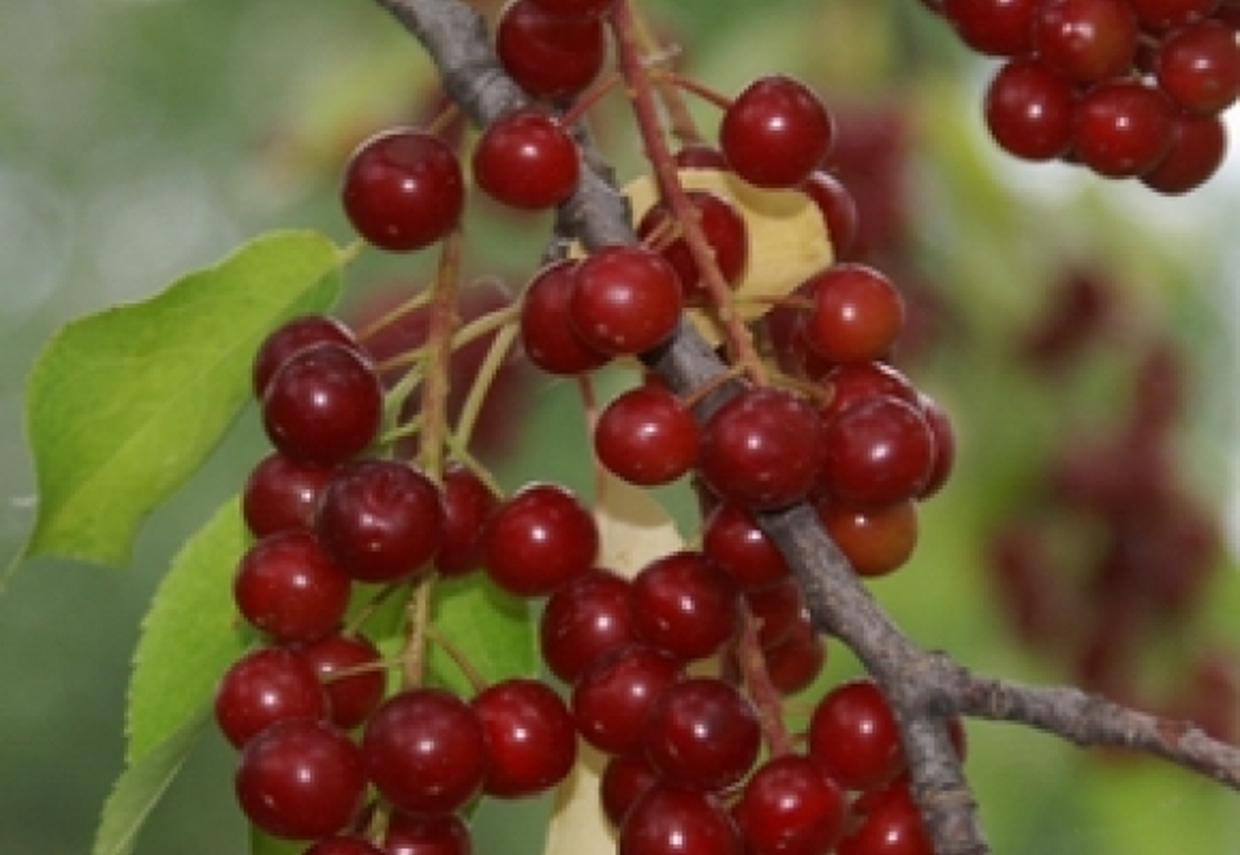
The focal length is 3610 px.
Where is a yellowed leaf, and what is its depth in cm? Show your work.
Position in the image: (768, 238)
Opposite edges: (642, 176), (811, 274)
Apparent size = √((811 − 642)² + (274 − 176)²) = 195 px
Real size ≈ 1.6 cm
Depth = focal length × real size / apparent size = 3610 × 1.6 / 195 = 29.6 cm
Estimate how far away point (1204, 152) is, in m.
0.29
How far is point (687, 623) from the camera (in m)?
0.26
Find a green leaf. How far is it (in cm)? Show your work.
Position in the image: (155, 390)
Opposite edges: (26, 552), (304, 231)
Apparent size = √((304 − 26)² + (552 − 231)²) = 425 px
Real size ≈ 3.5 cm
Depth = focal length × real size / apparent size = 3610 × 3.5 / 425 = 29.7 cm
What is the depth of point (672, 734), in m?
0.25
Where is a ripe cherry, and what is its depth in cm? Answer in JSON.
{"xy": [403, 189], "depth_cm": 27.7}
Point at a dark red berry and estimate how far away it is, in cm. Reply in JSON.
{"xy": [381, 520], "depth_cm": 26.1}
